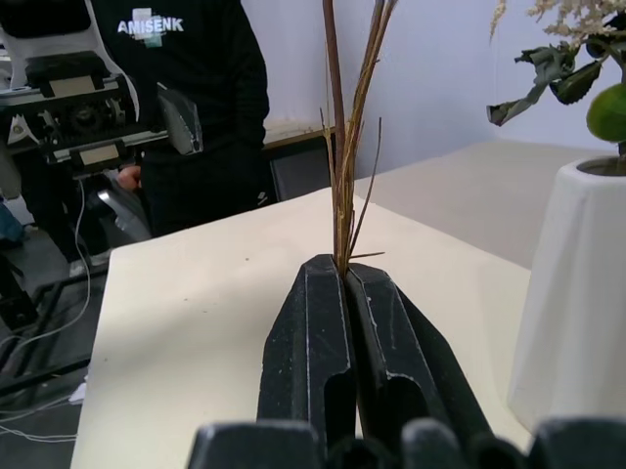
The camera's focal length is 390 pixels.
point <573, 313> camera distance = 178mm
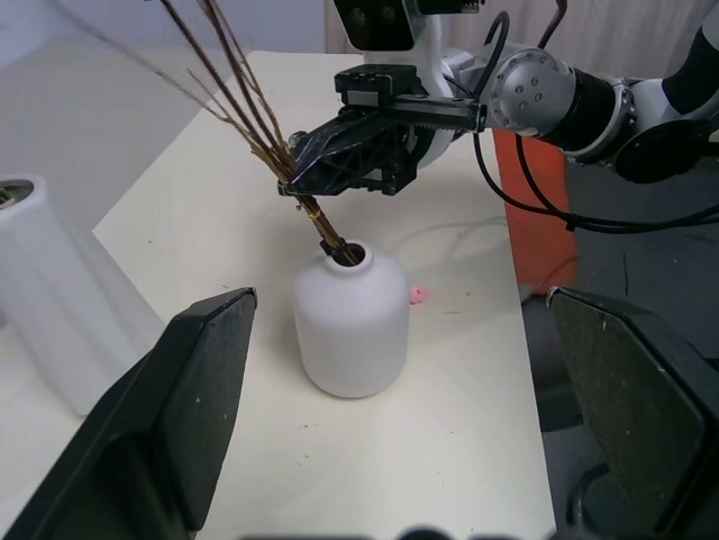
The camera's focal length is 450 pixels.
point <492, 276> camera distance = 356mm
